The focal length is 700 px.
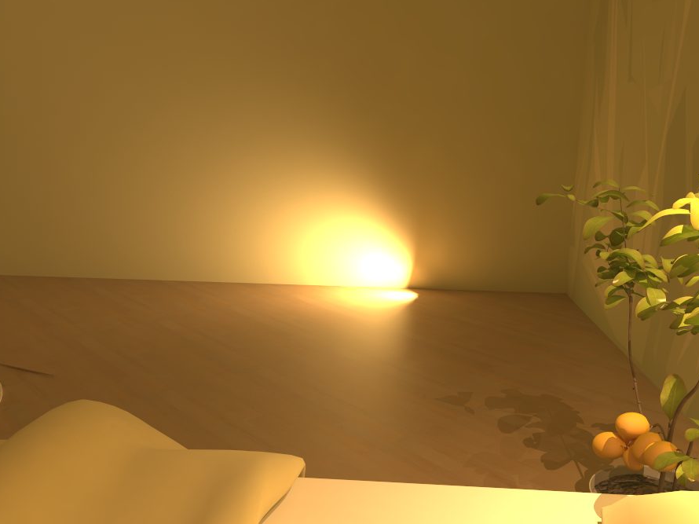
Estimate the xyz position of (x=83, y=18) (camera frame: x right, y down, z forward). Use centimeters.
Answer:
(-145, -133, 376)

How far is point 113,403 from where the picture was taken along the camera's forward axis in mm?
2353

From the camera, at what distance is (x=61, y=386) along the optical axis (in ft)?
8.16

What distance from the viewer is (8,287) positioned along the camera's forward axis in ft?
12.6

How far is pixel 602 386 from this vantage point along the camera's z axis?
8.56 feet

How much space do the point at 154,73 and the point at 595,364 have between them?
2.70 m

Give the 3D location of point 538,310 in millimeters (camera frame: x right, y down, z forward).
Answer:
(963, 248, 3582)

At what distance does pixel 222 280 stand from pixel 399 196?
1.13 m

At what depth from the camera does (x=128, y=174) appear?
12.9 feet

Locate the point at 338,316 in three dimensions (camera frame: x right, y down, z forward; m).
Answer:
(-0.05, 0.27, 3.40)

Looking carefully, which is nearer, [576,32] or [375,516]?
[375,516]

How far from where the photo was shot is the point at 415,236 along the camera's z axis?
12.9ft

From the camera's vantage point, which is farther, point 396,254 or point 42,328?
point 396,254

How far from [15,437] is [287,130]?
2.94 metres

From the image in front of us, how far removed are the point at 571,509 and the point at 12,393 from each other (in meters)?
2.02

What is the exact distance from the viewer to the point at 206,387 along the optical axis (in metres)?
2.51

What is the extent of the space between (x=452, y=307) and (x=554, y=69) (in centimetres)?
136

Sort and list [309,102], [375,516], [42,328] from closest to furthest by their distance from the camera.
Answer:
[375,516] < [42,328] < [309,102]

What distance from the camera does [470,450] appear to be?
209 cm

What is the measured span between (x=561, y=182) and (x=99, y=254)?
8.70 feet

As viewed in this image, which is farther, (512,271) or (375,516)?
(512,271)

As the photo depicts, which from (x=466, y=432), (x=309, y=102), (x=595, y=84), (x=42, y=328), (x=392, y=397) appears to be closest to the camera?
(x=466, y=432)

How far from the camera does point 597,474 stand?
4.81 ft
